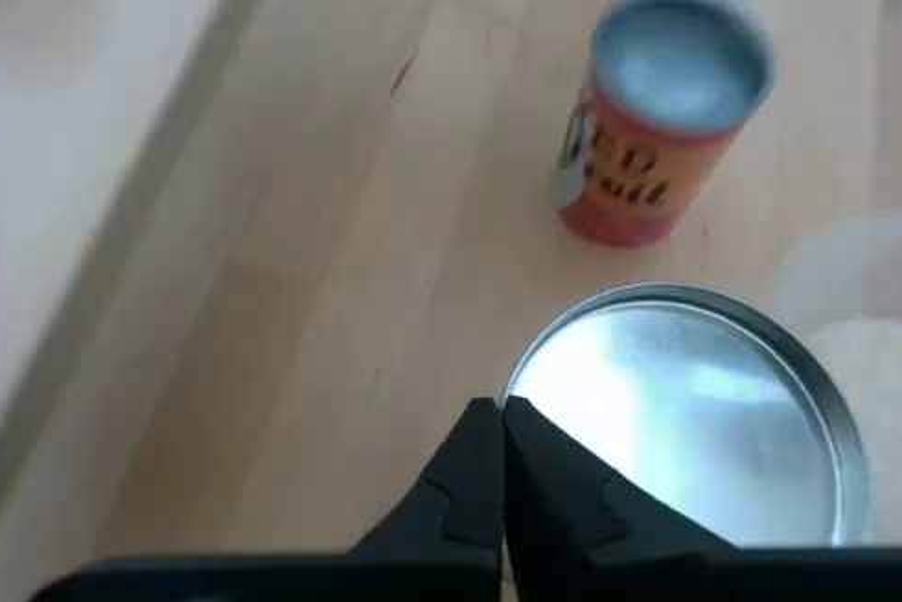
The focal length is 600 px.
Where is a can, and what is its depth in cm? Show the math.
Pixel: (663, 374)
Endpoints: (567, 312), (869, 513)
Size in pixels = sqrt((869 - 567)^2 + (513 - 312)^2) = 363 px
Actual size: about 7.2 cm
Distance = focal length * actual size / size in pixels = 600 * 7.2 / 363 = 11.9 cm
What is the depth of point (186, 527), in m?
0.23
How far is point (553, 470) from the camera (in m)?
0.08
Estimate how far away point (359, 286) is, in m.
0.27
